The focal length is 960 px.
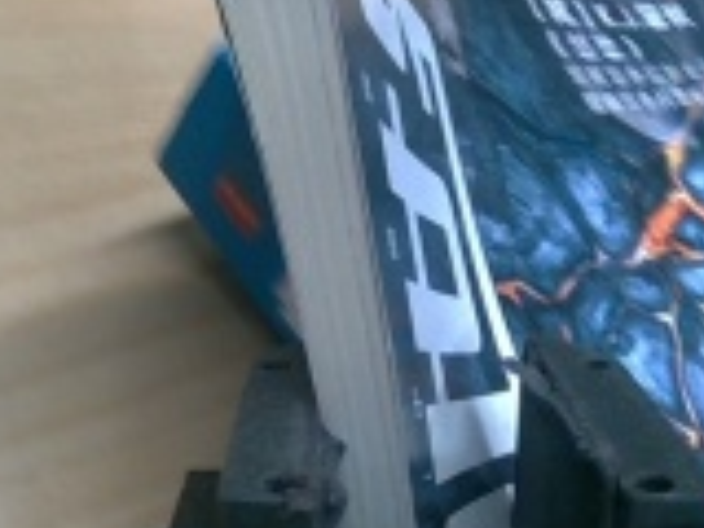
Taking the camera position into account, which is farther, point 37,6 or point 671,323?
point 37,6

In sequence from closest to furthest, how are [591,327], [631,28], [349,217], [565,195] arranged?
[349,217], [591,327], [565,195], [631,28]

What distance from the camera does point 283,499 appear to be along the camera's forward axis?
7.5 centimetres

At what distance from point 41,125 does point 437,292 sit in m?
0.12

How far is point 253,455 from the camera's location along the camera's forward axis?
0.08 metres

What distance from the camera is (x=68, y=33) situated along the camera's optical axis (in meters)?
0.21

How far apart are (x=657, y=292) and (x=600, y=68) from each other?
0.06 meters

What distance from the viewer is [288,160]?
8.4 centimetres

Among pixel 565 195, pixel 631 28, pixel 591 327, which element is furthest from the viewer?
pixel 631 28

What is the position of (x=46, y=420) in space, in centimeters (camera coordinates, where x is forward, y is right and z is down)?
(15.5, -5.0, 2.6)

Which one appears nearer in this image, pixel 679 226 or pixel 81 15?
pixel 679 226

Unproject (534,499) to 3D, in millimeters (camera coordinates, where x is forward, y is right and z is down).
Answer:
(91, 18, 23)

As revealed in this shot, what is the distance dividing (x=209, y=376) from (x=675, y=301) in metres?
0.08

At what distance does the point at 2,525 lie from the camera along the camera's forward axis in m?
0.14

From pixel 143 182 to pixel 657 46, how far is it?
0.11m

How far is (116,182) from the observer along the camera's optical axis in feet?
0.62

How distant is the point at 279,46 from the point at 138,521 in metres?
0.10

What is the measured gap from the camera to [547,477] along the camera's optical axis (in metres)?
0.09

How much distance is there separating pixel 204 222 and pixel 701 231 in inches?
3.47

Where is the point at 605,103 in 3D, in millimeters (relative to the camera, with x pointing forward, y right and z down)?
(183, 47, -29)

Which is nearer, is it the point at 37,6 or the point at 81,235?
the point at 81,235

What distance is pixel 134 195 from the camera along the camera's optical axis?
0.19 metres

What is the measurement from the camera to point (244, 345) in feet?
0.59
